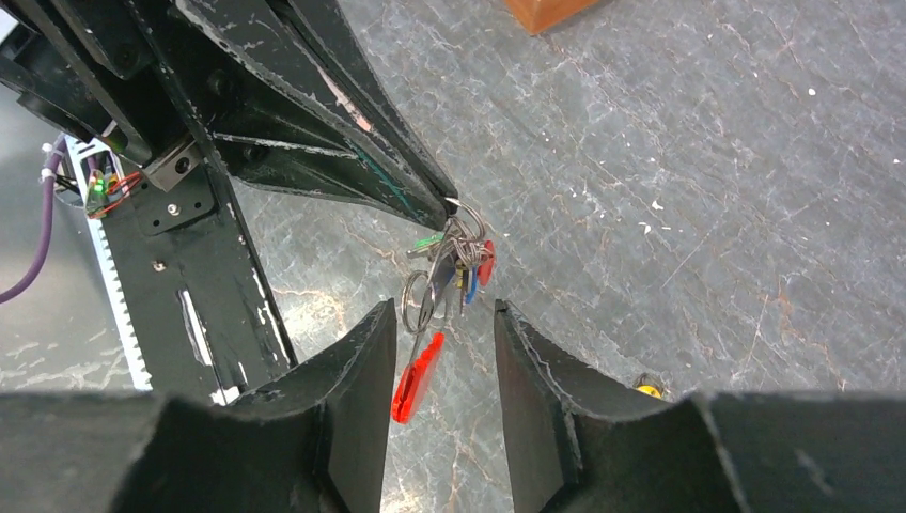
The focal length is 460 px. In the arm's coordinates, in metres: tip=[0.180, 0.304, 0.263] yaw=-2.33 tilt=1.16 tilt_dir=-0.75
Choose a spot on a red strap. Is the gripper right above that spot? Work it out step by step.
Red strap: at (417, 374)
Going straight down, the gripper lands at: (452, 358)
Offset right in the picture: about -0.013 m
Offset up in the picture: about -0.019 m
Picture right, in the arm's axes = (cos(yaw), sin(yaw)) = (cos(-2.33), sin(-2.33)) = (-0.688, -0.725)
Picture up, in the arm's axes = (-sin(yaw), cos(yaw)) = (0.725, -0.688)
Move = offset right * picture right + offset up * picture up = -0.013 * (-0.688, -0.725) + (-0.019) * (0.725, -0.688) = (-0.005, 0.022) m
Target = tip + move = (0.180, 0.304) + (-0.005, 0.022) = (0.175, 0.326) m
Distance to move = sqrt((-0.005)^2 + 0.022^2) = 0.023 m
Lined up (within 0.02 m)? 0.023 >= 0.02, so no
